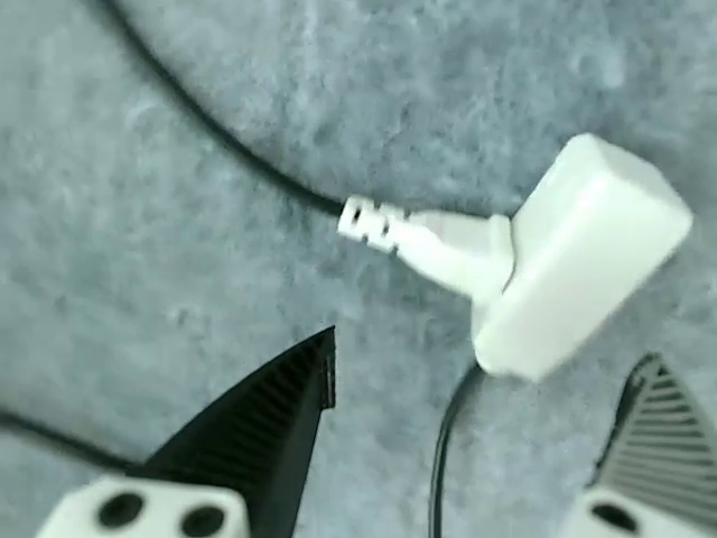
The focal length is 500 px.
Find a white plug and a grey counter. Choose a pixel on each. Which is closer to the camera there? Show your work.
White plug: pixel (584, 265), depth ≈ 9.5 cm
Grey counter: pixel (168, 203), depth ≈ 12.1 cm
Depths: 9.5 < 12.1
Answer: white plug
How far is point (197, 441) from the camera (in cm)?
8.8
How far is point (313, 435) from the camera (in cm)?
11.4
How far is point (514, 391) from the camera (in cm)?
14.6
